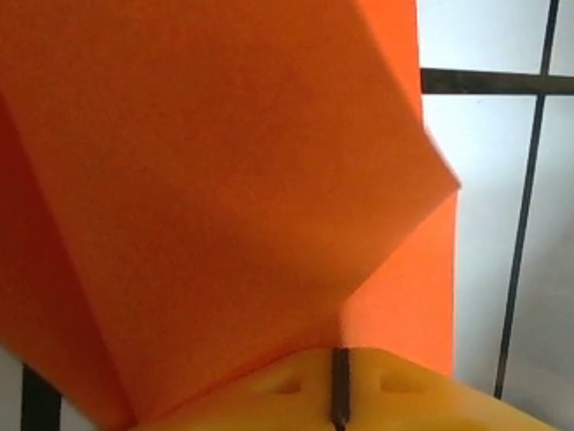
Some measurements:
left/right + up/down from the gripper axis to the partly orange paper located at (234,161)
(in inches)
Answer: 0.4 inches left, 1.5 inches up.
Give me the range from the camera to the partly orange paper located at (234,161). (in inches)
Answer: Approx. 2.8 inches.
